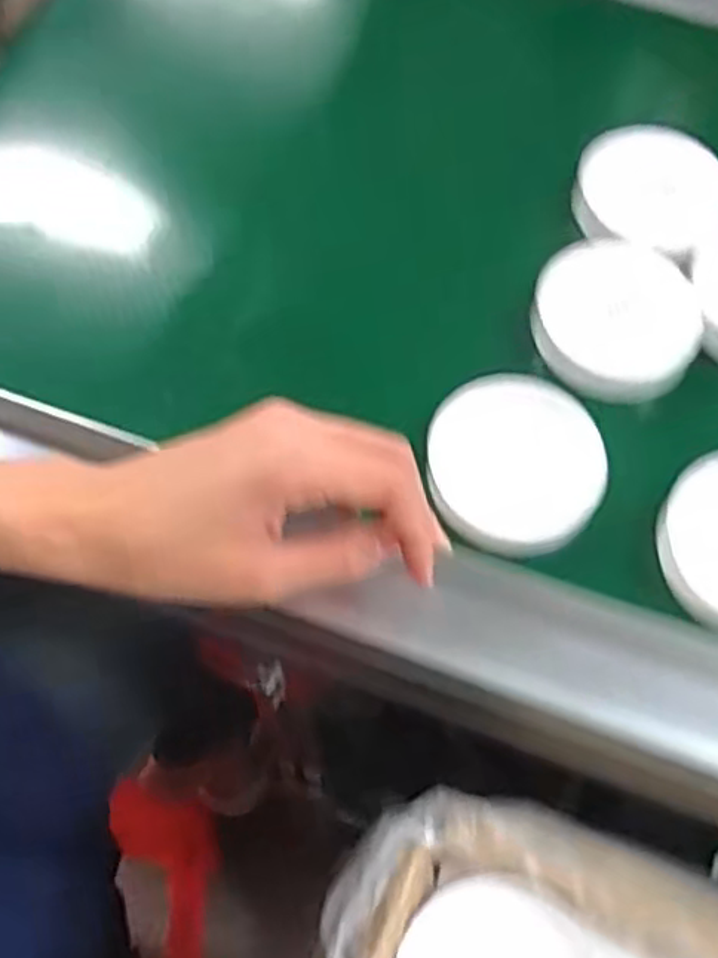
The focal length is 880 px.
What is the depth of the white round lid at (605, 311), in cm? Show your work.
Opposite edges: (529, 321), (703, 321)
Real size ≈ 8.6 cm
Size in the image = 703 - 529 = 174 px
Depth = focal length · real size / size in the image = 880 · 8.6 / 174 = 43.5 cm
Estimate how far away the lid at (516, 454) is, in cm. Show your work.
Opposite edges: (516, 375), (516, 558)
Real size ≈ 8.2 cm
Size in the image = 558 - 375 = 183 px
Depth = focal length · real size / size in the image = 880 · 8.2 / 183 = 39.4 cm
